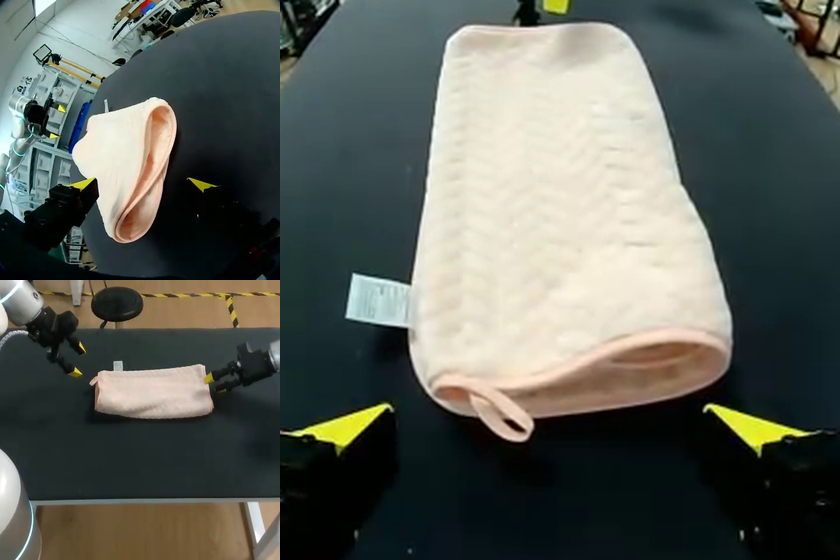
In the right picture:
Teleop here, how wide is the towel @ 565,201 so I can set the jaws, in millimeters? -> Around 173 mm across.
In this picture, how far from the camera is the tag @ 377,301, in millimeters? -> 241 mm.
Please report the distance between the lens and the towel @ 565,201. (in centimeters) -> That's 25.7 cm.
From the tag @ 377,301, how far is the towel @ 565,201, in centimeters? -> Close to 13.2 cm.
